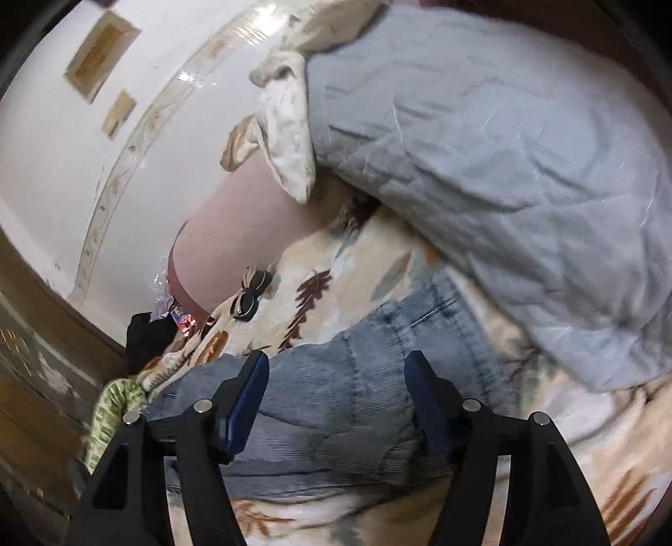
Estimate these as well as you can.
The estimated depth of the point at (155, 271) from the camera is 88.3 cm.
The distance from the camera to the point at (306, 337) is 30.9 cm.
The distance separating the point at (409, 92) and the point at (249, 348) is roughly 39.7 cm.
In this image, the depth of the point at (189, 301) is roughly 61.8 cm.
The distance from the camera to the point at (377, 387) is 20.2 cm.
